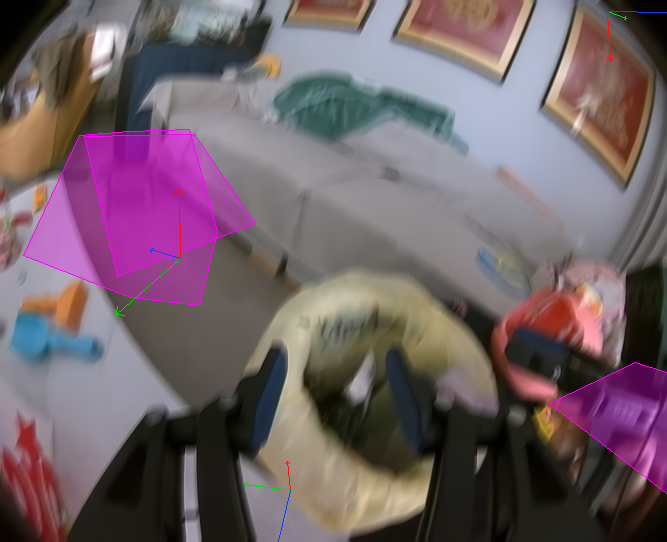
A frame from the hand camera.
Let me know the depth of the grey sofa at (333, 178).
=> Roughly 83.9 centimeters.
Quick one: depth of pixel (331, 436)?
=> Roughly 16.3 centimeters.
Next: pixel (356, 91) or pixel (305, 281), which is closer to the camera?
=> Pixel (305, 281).
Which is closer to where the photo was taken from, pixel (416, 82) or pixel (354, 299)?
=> Pixel (354, 299).
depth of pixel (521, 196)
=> Roughly 91.7 centimeters.
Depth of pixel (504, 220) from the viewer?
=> Roughly 95.5 centimeters.
